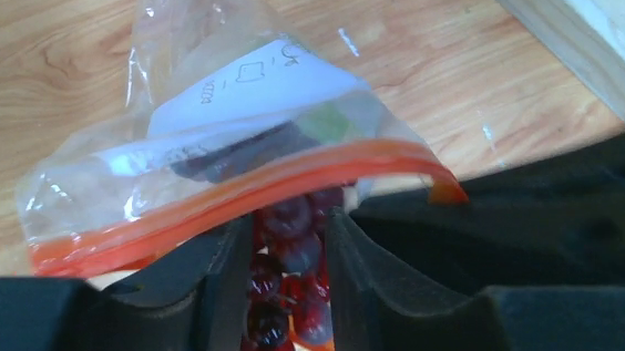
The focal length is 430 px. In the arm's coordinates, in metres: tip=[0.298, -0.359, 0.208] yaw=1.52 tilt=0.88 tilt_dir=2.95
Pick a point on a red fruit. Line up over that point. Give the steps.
Red fruit: pixel (313, 310)
Spot straight below the gripper: (280, 208)
Offset right in the picture ≈ 0.016 m
Offset up in the picture ≈ -0.043 m
Picture right, in the arm's axes = (cos(yaw), sin(yaw)) = (cos(1.52), sin(1.52)) = (0.051, 0.999)
Picture up, in the arm's axes = (-sin(yaw), cos(yaw)) = (-0.999, 0.051)
Move = offset right × picture right + offset up × picture up = 0.016 × (0.051, 0.999) + (-0.043) × (-0.999, 0.051) = (0.044, 0.014) m
New position = tip + move = (0.298, -0.359) + (0.044, 0.014) = (0.342, -0.345) m
Length of the move = √(0.044² + 0.014²) = 0.046 m
Already lined up (within 0.02 m)? 0.046 ≥ 0.02, so no
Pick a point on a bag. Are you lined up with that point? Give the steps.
Bag: pixel (239, 123)
Spot straight below the gripper: (280, 208)
Offset right in the picture ≈ -0.018 m
Offset up in the picture ≈ 0.029 m
Picture right, in the arm's axes = (cos(yaw), sin(yaw)) = (cos(1.52), sin(1.52)) = (0.051, 0.999)
Picture up, in the arm's axes = (-sin(yaw), cos(yaw)) = (-0.999, 0.051)
Move = offset right × picture right + offset up × picture up = -0.018 × (0.051, 0.999) + 0.029 × (-0.999, 0.051) = (-0.030, -0.017) m
New position = tip + move = (0.298, -0.359) + (-0.030, -0.017) = (0.268, -0.376) m
Length of the move = √((-0.030)² + (-0.017)²) = 0.034 m
Lined up (within 0.02 m)? 0.034 ≥ 0.02, so no
